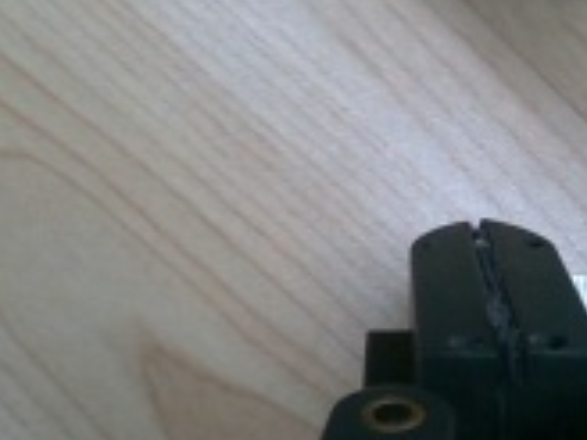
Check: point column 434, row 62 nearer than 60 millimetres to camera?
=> Nope.
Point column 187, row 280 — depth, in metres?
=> 0.122 metres.
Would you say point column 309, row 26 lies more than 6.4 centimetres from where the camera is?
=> Yep.
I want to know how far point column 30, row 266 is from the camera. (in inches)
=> 4.9 inches.
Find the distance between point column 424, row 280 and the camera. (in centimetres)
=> 8.6 centimetres.
